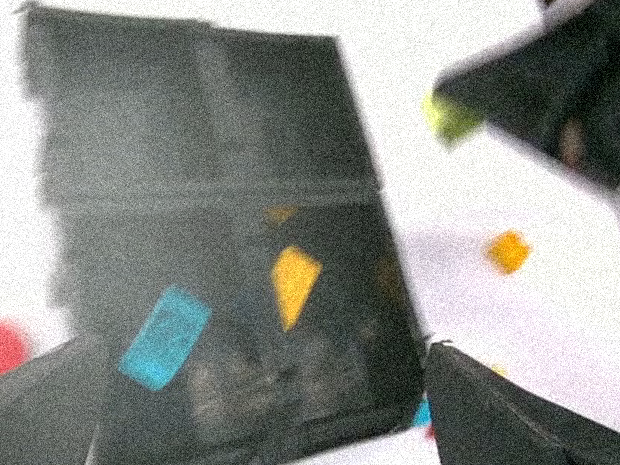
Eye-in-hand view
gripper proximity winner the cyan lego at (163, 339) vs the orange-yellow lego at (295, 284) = the cyan lego
